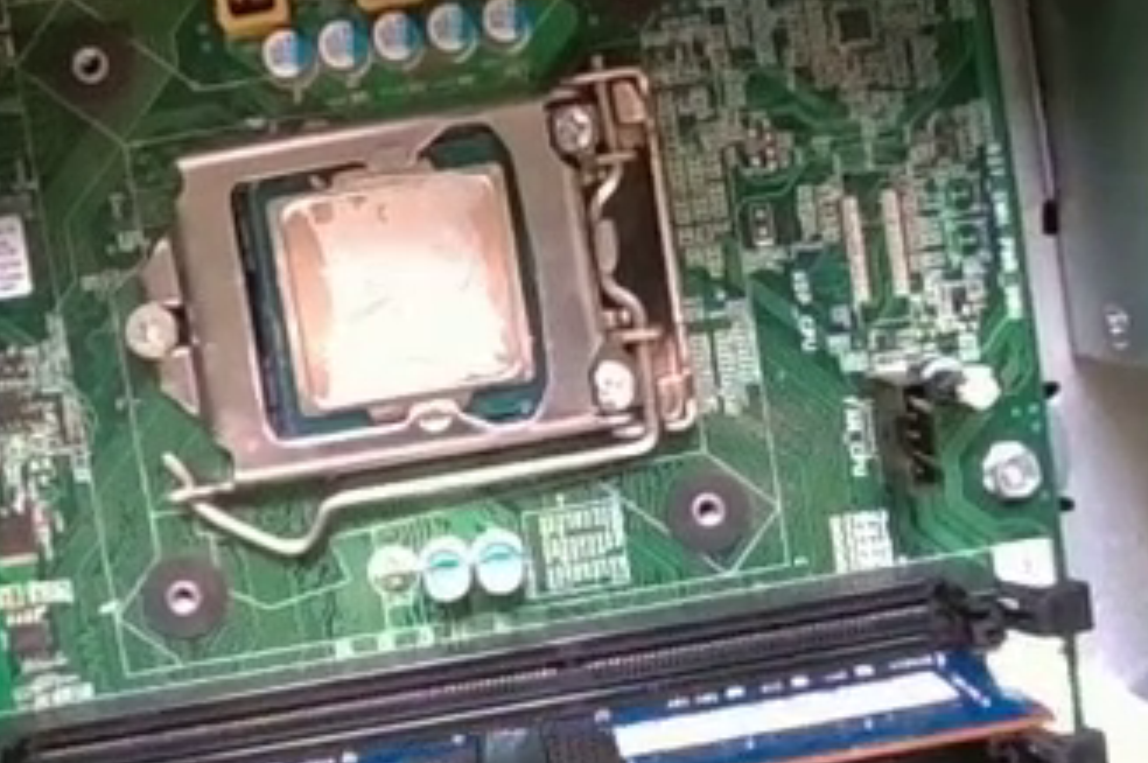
[INFO] the processor socket located at (425, 292) size along longest axis (cm): 7.3
[INFO] true distance the motherboard located at (257, 71) to the processor socket located at (425, 292) (cm): 3.8
[INFO] width of the processor socket located at (425, 292) (cm): 5.1
